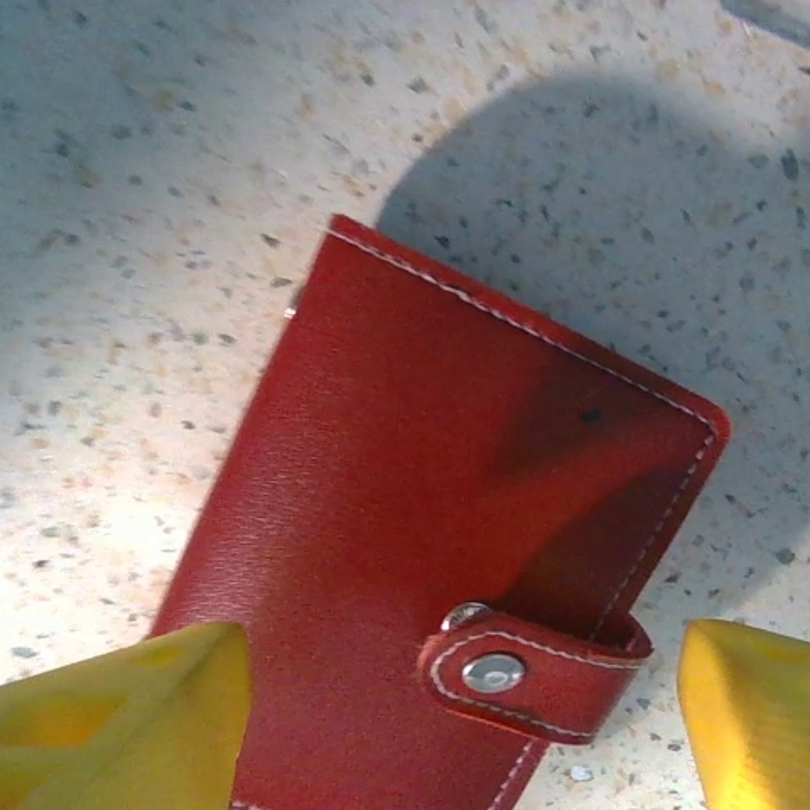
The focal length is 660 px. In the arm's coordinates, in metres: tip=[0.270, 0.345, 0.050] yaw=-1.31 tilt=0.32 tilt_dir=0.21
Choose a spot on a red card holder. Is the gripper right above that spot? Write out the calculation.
Red card holder: pixel (454, 490)
Going straight down, the gripper lands at: (462, 609)
Error right in the image ≈ -0.001 m
Error up in the image ≈ 0.019 m
Image right, in the arm's axes = (cos(yaw), sin(yaw)) = (cos(-1.31), sin(-1.31)) = (0.258, -0.966)
Image up, in the arm's axes = (-sin(yaw), cos(yaw)) = (0.966, 0.258)
Move = error right × image right + error up × image up = -0.001 × (0.258, -0.966) + 0.019 × (0.966, 0.258) = (0.018, 0.006) m
New position = tip + move = (0.270, 0.345) + (0.018, 0.006) = (0.288, 0.351) m
Length of the move = √(0.018² + 0.006²) = 0.019 m
Lined up (within 0.02 m)? 0.019 < 0.02, so yes
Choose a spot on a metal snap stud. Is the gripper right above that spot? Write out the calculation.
Metal snap stud: pixel (491, 674)
Going straight down, the gripper lands at: (462, 609)
Error right in the image ≈ 0.005 m
Error up in the image ≈ -0.012 m
Image right, in the arm's axes = (cos(yaw), sin(yaw)) = (cos(-1.31), sin(-1.31)) = (0.258, -0.966)
Image up, in the arm's axes = (-sin(yaw), cos(yaw)) = (0.966, 0.258)
Move = error right × image right + error up × image up = 0.005 × (0.258, -0.966) + (-0.012) × (0.966, 0.258) = (-0.010, -0.008) m
New position = tip + move = (0.270, 0.345) + (-0.010, -0.008) = (0.260, 0.337) m
Length of the move = √((-0.010)² + (-0.008)²) = 0.013 m
Lined up (within 0.02 m)? 0.013 < 0.02, so yes
